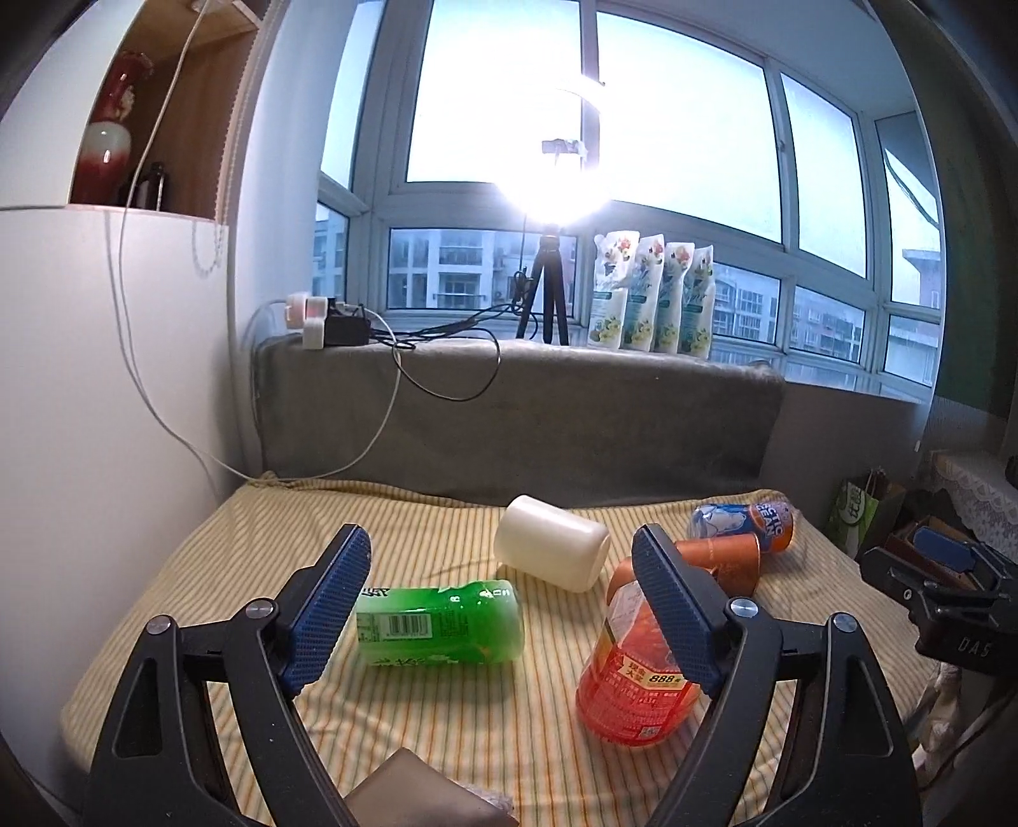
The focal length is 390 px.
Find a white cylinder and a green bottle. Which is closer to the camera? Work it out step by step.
White cylinder: pixel (560, 546), depth ≈ 32.5 cm
Green bottle: pixel (468, 624), depth ≈ 23.8 cm
Compare the depths: 23.8 < 32.5
Answer: green bottle
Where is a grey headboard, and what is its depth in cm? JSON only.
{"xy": [571, 426], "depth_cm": 52.5}
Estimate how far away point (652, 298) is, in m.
0.646
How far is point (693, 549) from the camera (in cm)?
31.9
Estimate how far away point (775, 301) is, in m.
1.244
